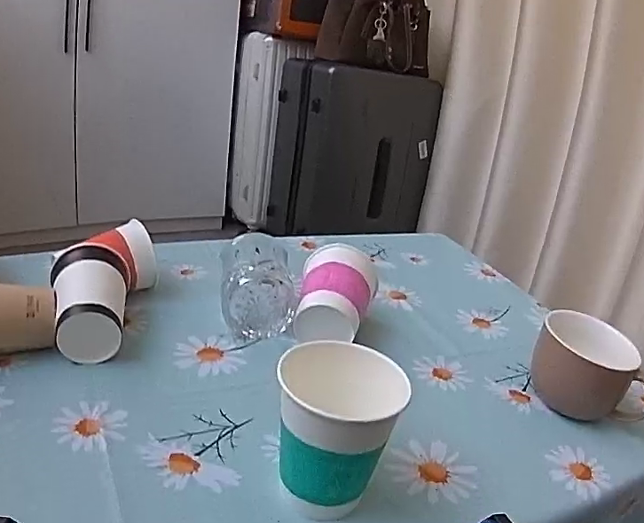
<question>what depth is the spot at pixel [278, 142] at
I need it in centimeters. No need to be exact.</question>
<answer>160</answer>
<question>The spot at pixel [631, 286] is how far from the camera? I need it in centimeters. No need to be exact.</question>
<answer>103</answer>
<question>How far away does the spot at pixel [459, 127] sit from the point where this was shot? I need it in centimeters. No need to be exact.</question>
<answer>144</answer>
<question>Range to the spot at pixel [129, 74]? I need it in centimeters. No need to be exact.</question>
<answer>157</answer>
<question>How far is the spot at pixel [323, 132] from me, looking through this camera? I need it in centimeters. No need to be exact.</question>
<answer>139</answer>
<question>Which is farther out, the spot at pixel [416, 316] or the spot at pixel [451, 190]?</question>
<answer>spot at pixel [451, 190]</answer>
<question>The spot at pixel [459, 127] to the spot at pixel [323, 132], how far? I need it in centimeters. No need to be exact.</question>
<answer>37</answer>
